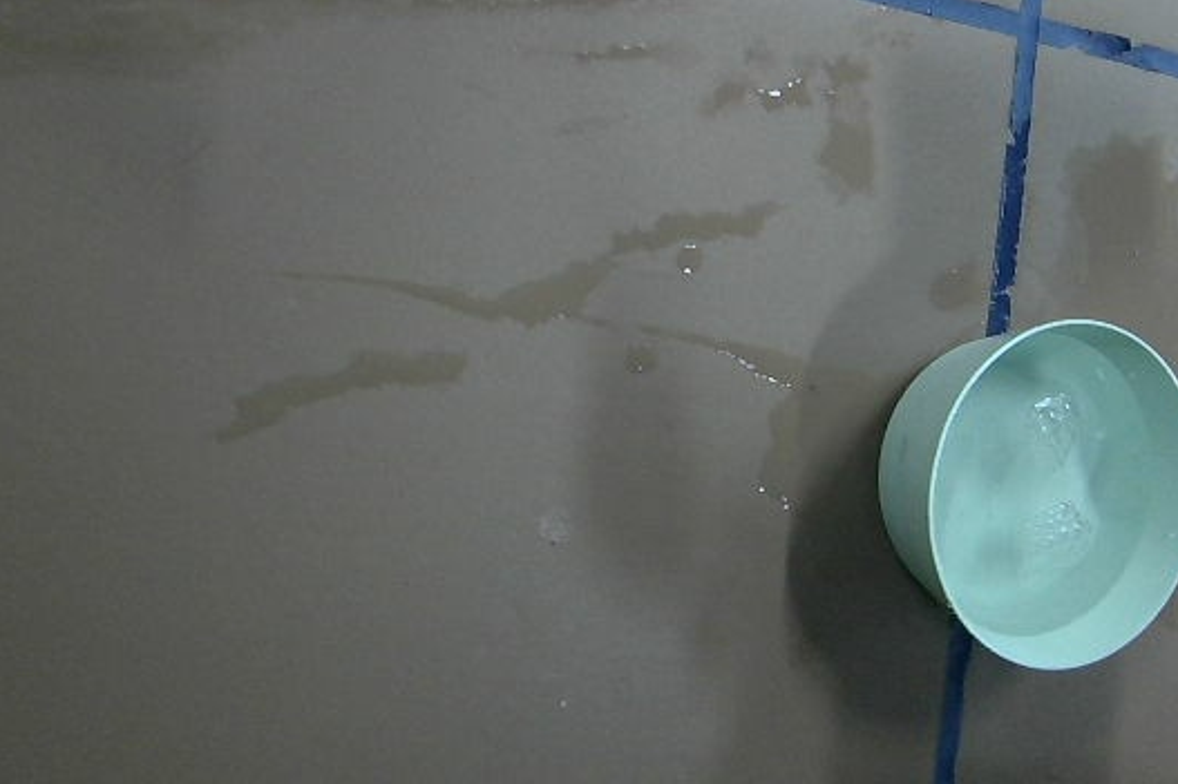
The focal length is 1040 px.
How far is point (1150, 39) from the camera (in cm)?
42.3
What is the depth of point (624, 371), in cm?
34.3
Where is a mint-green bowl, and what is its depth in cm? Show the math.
Pixel: (1042, 461)
Opposite edges: (1007, 337), (1086, 661)
Span in the image = √((1086 − 1007)² + (661 − 337)²) = 333 px
True span ≈ 11.4 cm
Depth = focal length × true span ÷ span in the image = 1040 × 11.4 ÷ 333 = 35.6 cm
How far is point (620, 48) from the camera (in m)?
0.34
